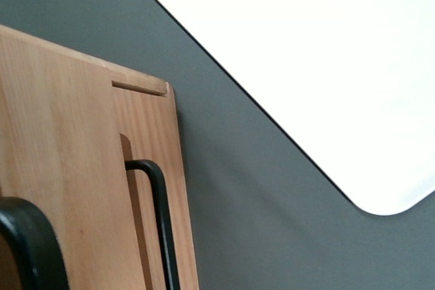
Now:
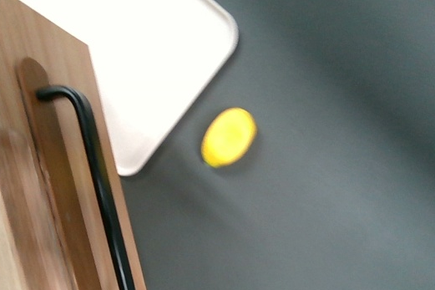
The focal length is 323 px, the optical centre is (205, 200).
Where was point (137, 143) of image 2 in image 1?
[411, 166]
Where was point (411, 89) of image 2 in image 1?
out of view
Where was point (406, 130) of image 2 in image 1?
out of view
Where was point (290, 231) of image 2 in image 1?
out of view
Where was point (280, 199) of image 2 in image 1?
out of view
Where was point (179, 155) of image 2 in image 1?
out of view
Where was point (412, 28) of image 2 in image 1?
out of view
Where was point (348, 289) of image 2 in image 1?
out of view
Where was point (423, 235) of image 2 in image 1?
out of view
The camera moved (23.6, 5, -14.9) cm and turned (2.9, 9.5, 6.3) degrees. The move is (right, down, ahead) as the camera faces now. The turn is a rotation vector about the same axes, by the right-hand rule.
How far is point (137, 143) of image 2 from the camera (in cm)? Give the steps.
Same point in image 1: (411, 166)
Lens distortion: small
Without the rotation = (411, 166) rotated by (-2.9, -9.5, -6.3) degrees = (338, 167)
Disparity in x = 338 − 137 = 201 px
Pixels from centre = 338 − 205 = 133 px
Depth = (focal length × move right − pixels from centre × move ahead) ÷ disparity = (323 × 23.6 − 133 × (-14.9)) ÷ 201 = (7622.8 − (-1981.7)) ÷ 201 = 9604.5 ÷ 201 = 47.8 cm
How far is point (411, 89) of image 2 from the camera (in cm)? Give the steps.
Same point in image 1: out of view, so can't triangulate
Estimated depth ≈ 41.1 cm
